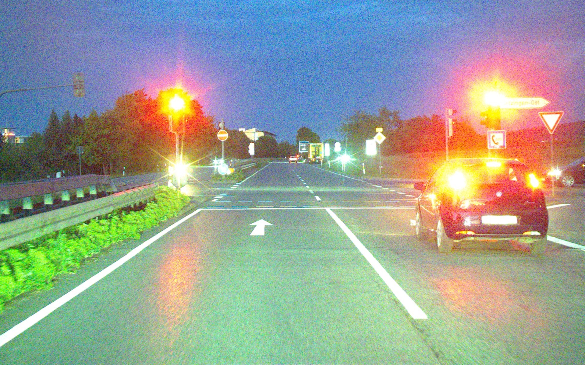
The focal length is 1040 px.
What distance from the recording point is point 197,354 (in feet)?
26.1

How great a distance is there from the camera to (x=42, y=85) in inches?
2349

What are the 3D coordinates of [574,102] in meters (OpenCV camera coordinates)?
(9.47, -2.55, 34.86)

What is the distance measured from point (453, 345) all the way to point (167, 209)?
1493 cm

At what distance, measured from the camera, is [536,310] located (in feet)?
33.4

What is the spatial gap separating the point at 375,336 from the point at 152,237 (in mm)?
10889

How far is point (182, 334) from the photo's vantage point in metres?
8.92

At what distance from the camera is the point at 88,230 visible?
16.3 meters

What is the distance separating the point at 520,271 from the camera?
1368 cm

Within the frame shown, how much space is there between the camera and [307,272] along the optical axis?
13.7 m

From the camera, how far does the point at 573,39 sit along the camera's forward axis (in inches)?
1367

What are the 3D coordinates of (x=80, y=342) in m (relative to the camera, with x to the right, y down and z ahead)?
(-1.70, 1.32, 8.45)

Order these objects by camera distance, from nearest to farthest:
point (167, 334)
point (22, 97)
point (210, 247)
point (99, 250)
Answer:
point (167, 334) < point (99, 250) < point (210, 247) < point (22, 97)

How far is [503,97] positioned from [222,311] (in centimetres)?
3407

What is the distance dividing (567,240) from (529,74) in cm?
1724

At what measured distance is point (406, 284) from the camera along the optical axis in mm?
12234

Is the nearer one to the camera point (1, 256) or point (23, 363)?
point (23, 363)

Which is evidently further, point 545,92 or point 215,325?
point 545,92

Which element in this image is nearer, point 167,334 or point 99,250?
point 167,334

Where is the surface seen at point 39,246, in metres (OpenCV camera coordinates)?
(-3.17, 0.85, 13.19)

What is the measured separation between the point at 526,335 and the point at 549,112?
27.4 meters

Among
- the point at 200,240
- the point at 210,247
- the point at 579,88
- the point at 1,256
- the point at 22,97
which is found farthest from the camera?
the point at 22,97

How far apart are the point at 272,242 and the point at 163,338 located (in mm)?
9394
